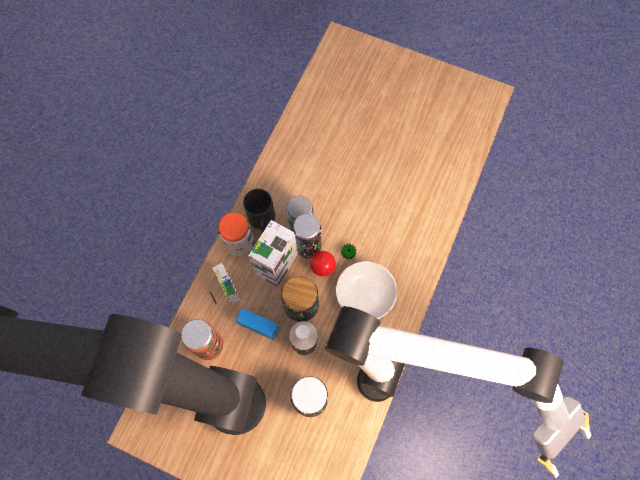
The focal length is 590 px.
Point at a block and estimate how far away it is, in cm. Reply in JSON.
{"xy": [257, 324], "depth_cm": 138.5}
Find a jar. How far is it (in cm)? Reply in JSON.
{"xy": [202, 339], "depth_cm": 127.0}
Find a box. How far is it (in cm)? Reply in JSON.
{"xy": [274, 253], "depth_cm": 132.1}
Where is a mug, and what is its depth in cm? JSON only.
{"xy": [259, 205], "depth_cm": 152.9}
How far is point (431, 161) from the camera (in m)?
1.571
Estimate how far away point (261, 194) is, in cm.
147.1
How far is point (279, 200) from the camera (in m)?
1.538
